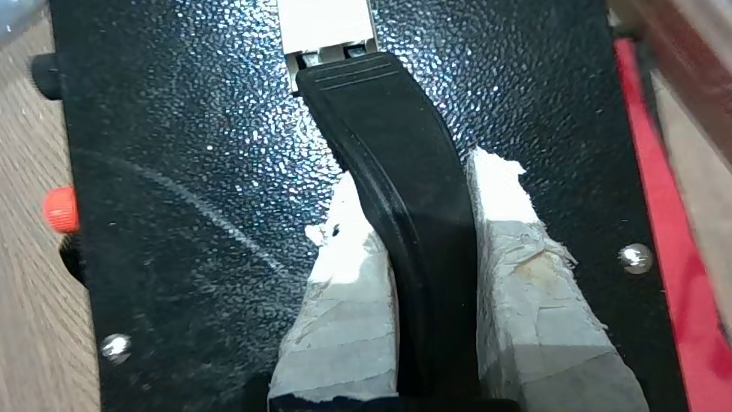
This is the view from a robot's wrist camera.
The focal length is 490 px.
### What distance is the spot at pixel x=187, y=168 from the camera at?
5.7 in.

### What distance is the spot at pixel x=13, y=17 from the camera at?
16.9 in.

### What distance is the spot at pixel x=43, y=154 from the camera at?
16.4 in.

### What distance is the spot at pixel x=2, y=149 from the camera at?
16.7 in.

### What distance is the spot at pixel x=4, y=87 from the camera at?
16.9 in.

